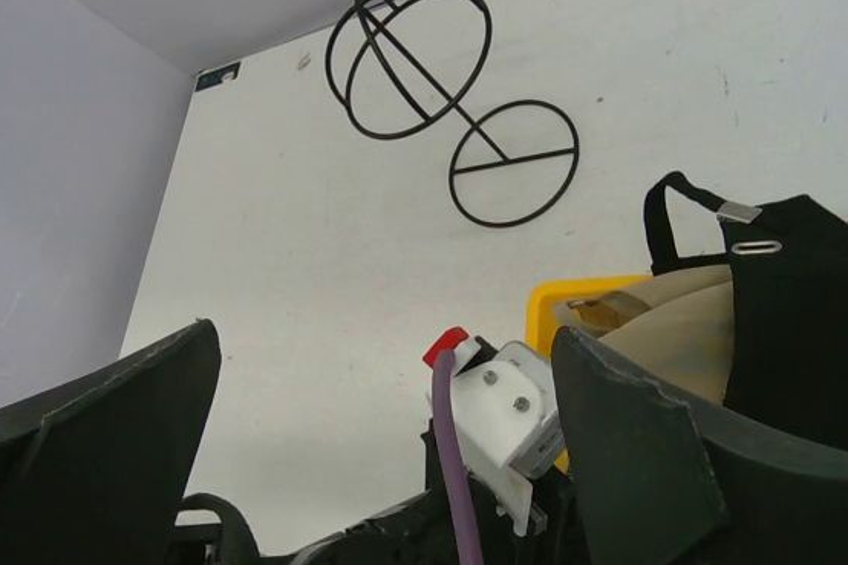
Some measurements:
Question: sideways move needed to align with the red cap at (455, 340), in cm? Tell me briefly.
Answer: About 2.6 cm right, I think.

